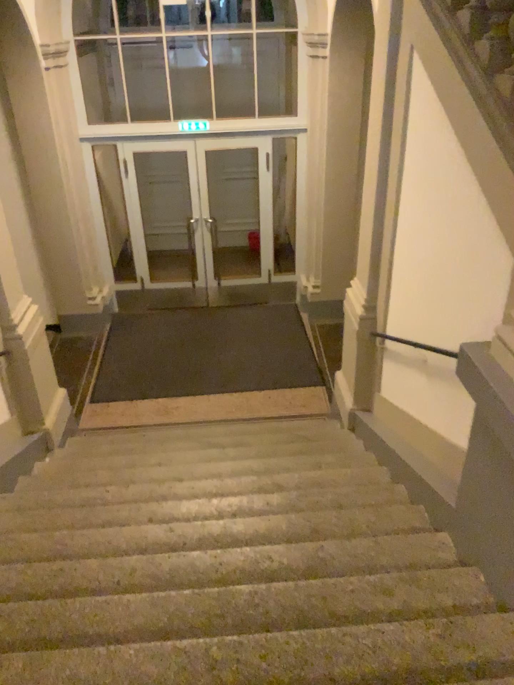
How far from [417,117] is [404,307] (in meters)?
1.19

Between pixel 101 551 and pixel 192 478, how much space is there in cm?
110

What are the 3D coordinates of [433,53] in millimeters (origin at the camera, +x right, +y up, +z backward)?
(952, 1507, -3062)

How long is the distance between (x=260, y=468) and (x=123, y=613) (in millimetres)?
1876

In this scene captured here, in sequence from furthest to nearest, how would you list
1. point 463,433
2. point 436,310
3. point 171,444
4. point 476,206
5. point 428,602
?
point 171,444 → point 436,310 → point 463,433 → point 476,206 → point 428,602

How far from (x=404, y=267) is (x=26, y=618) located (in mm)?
2889

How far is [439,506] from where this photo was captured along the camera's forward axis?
2951 millimetres

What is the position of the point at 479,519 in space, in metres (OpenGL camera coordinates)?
(0.95, -0.79, -2.44)

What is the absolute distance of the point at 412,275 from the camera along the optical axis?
3643 mm

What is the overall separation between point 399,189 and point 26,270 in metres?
3.18

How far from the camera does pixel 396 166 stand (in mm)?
3781

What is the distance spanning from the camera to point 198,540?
298 centimetres

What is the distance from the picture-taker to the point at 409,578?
8.16 ft

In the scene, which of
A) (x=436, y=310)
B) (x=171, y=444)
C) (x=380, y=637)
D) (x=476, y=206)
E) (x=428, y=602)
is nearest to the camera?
(x=380, y=637)

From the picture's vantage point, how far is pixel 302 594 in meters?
2.42

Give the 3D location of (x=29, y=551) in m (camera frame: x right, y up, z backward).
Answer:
(-1.17, -1.12, -2.96)

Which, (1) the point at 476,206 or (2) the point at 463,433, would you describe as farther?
(2) the point at 463,433

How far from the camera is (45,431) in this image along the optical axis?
477 cm

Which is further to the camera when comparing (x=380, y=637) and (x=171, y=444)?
(x=171, y=444)

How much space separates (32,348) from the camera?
15.1 ft

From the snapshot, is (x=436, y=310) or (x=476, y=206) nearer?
(x=476, y=206)

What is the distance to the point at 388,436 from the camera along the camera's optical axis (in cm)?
424

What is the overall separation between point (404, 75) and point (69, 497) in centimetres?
338
